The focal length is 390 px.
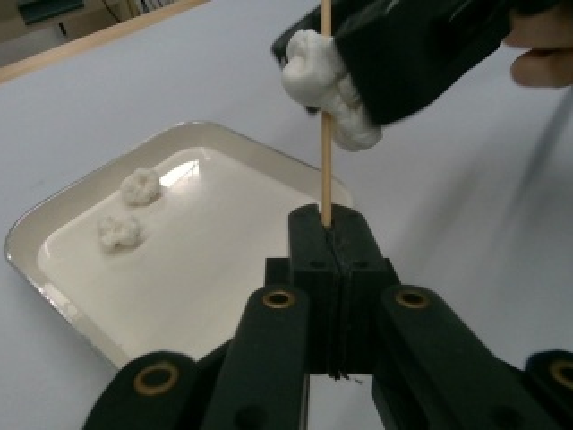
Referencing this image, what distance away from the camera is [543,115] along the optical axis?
303mm

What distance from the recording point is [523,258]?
0.209m

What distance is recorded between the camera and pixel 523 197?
241 mm

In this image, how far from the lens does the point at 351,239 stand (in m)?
0.089

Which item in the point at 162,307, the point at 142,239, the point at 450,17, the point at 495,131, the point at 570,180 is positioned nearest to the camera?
the point at 450,17

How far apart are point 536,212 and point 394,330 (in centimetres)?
21.5

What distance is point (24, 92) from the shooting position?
1.182ft

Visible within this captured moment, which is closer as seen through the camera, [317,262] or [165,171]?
[317,262]

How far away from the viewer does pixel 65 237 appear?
0.227 m

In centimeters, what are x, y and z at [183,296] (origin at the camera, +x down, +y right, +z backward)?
(4.1, -5.3, -19.7)

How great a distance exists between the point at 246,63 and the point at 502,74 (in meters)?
0.240

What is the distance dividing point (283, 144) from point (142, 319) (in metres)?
0.161

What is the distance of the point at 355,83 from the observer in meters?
0.097

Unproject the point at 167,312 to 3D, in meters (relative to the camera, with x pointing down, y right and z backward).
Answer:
(0.048, -0.059, -0.191)

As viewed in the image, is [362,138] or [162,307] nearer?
[362,138]

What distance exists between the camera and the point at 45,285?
0.198 meters

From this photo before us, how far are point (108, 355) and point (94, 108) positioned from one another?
24.4 centimetres
